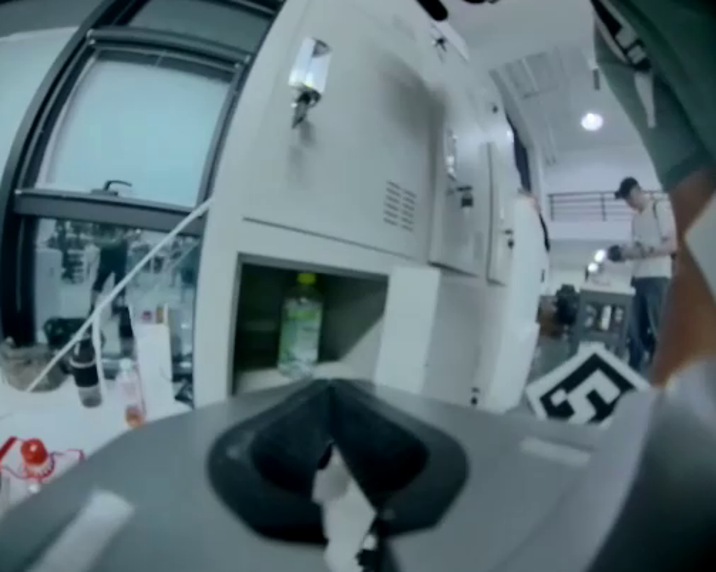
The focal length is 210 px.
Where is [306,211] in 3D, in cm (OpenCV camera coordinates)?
(-5.3, -7.8, 21.1)

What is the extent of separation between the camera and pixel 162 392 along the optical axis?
536 mm

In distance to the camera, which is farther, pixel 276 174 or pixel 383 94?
pixel 383 94

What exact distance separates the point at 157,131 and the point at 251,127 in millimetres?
929

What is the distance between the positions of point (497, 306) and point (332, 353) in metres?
0.528

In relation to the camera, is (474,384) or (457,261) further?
(474,384)

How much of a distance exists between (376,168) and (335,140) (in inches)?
2.71

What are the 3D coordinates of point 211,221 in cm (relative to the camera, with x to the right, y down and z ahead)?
(-12.7, -5.6, 15.6)

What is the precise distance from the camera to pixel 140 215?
52.1cm

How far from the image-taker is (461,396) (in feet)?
1.784

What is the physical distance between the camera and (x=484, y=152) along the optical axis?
499 millimetres

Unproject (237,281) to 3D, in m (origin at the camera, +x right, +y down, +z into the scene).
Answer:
(-0.116, -0.004, 0.186)

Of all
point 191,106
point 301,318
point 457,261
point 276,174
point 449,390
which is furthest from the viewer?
point 191,106

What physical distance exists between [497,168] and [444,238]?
17.23 inches

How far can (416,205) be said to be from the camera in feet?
1.054

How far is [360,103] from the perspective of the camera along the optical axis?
23.6 cm

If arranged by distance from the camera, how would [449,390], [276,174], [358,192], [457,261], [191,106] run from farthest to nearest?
[191,106]
[449,390]
[457,261]
[358,192]
[276,174]

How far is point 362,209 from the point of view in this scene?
0.256 m

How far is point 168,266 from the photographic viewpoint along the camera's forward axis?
2.069 feet

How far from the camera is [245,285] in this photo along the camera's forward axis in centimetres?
44.7

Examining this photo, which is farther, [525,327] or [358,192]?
[525,327]

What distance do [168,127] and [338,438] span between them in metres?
1.155

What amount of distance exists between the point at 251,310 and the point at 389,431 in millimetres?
473
